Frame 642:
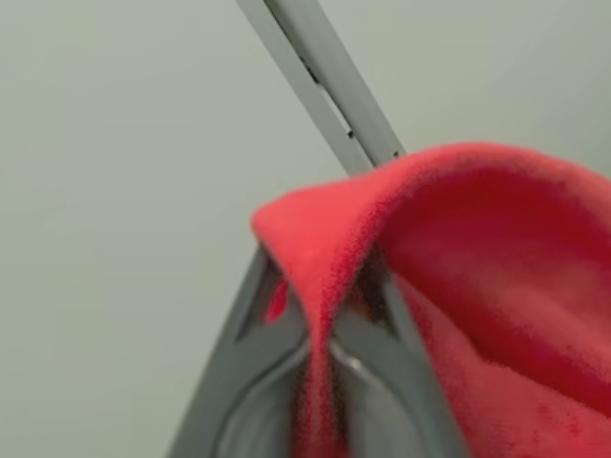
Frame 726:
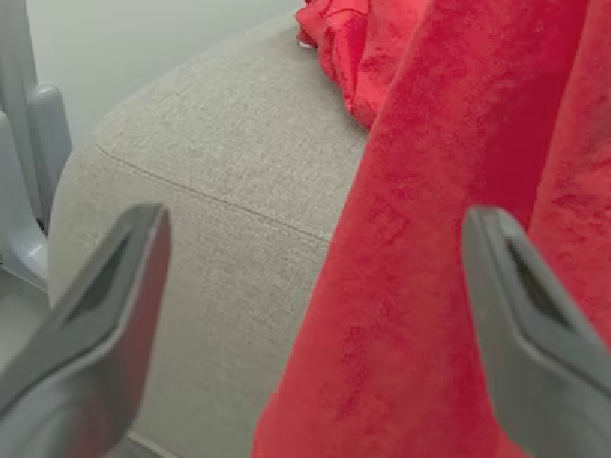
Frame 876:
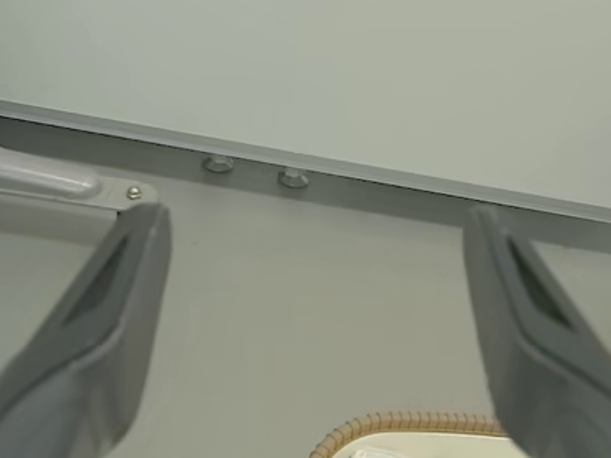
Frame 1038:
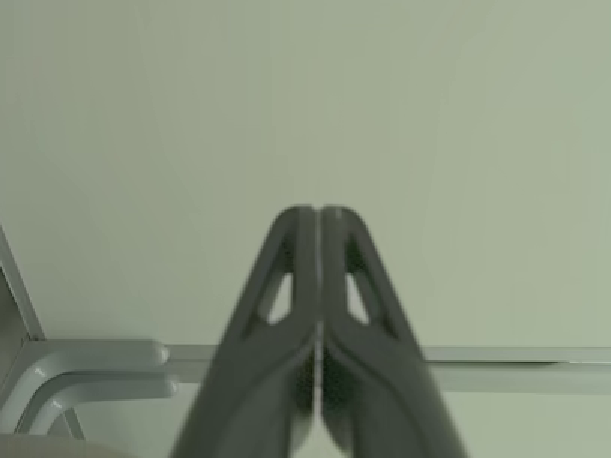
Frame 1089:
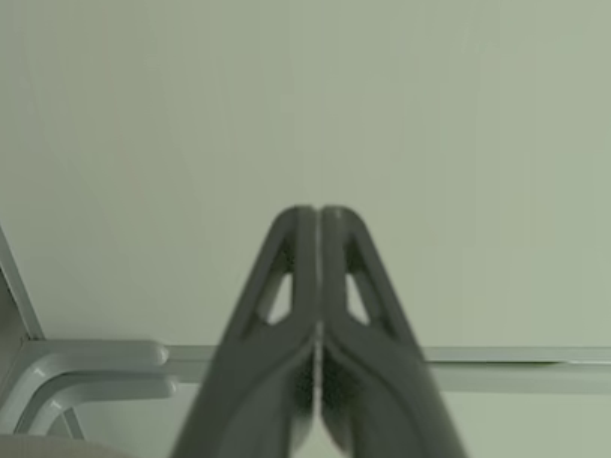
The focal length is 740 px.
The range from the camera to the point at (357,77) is 70.7 cm.
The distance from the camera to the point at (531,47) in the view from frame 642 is 96.6 cm.
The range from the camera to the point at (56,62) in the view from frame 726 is 80.6 cm.
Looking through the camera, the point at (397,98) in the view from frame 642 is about 83.5 cm away.
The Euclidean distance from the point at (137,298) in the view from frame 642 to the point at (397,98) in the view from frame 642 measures 37.7 cm.
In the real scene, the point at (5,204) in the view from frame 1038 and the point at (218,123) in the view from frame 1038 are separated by 26.5 cm, point to point.
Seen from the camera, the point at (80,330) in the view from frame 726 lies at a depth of 9.0 cm.
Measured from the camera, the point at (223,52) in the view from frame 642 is 71.8 cm away.
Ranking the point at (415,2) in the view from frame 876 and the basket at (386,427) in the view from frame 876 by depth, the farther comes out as the point at (415,2) in the view from frame 876.
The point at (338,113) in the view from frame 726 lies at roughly 48.8 cm from the camera.
